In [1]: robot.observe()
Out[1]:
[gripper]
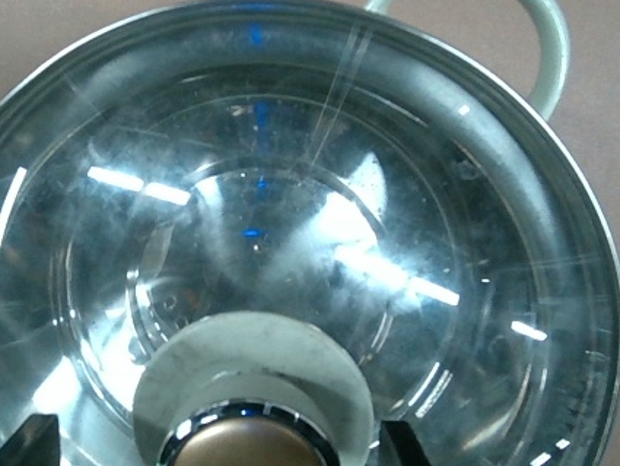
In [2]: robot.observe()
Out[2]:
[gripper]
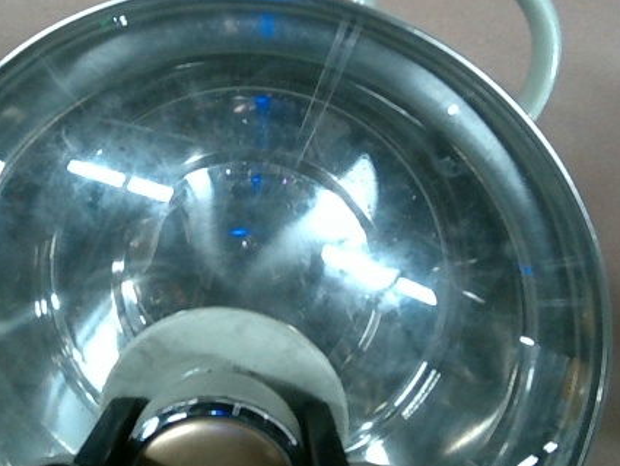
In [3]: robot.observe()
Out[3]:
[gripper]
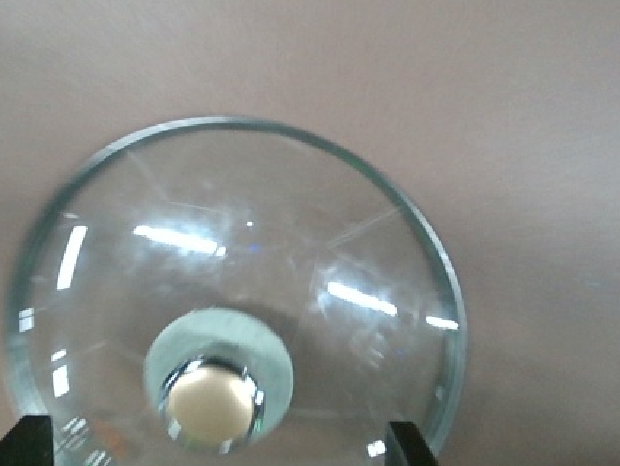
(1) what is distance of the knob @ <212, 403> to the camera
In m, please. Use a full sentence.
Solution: From the viewpoint of this photo, the knob @ <212, 403> is 0.233 m away.
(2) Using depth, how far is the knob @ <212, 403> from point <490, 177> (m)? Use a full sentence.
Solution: The knob @ <212, 403> and point <490, 177> are 0.168 m apart.
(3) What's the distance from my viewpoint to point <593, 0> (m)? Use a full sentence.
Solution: Point <593, 0> sits 0.269 m from the camera.
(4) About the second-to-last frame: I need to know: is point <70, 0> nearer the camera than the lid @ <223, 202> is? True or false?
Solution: False
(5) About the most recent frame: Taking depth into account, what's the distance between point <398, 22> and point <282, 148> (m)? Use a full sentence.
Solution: The distance separating point <398, 22> and point <282, 148> is roughly 0.079 m.
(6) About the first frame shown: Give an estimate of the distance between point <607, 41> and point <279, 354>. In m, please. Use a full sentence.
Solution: Between point <607, 41> and point <279, 354>, the distance is 0.265 m.
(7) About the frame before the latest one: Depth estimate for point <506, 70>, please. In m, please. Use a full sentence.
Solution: The distance from the camera to point <506, 70> is 0.304 m.
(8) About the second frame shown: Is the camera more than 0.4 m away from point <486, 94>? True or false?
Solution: False
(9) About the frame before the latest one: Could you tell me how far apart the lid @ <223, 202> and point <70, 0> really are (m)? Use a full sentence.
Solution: The lid @ <223, 202> and point <70, 0> sit about 0.141 m from each other.
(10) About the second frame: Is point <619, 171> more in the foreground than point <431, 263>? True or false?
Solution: False
